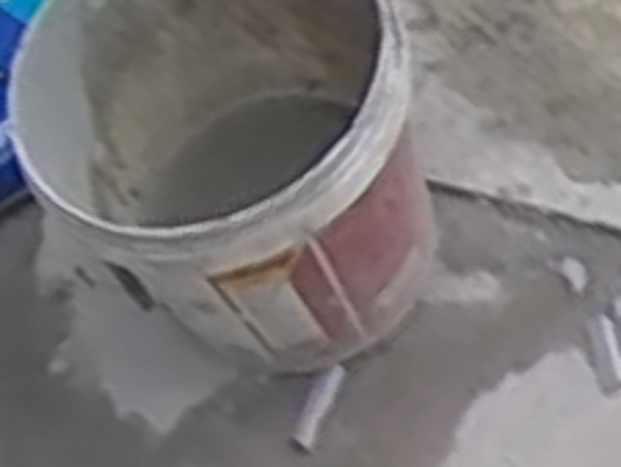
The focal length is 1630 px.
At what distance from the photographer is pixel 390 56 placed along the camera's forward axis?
121.4cm

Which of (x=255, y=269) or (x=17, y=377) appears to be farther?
(x=17, y=377)

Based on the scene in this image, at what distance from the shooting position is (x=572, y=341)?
1.41 meters

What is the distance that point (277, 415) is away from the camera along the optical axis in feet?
4.63

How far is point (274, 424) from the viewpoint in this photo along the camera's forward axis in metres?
1.41

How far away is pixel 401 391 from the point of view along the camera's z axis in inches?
55.55

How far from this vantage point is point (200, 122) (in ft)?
4.71

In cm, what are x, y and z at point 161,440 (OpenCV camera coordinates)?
(-12.6, 17.6, 141.1)

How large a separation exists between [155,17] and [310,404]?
354 millimetres

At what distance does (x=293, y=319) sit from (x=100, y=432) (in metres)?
0.23

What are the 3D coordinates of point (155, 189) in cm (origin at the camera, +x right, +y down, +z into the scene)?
(-13.4, -3.9, 143.7)

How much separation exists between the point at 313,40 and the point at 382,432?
1.121 ft

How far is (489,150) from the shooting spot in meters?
1.51

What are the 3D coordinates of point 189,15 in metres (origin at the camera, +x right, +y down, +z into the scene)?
(-0.101, -0.182, 1.368)

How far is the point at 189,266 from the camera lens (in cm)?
116.9

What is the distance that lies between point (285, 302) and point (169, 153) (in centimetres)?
23.1

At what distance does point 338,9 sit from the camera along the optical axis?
1.38 metres

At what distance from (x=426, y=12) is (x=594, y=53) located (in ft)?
0.66

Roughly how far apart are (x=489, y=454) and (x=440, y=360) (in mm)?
97

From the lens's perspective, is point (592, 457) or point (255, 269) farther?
point (592, 457)

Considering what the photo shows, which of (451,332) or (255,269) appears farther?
(451,332)
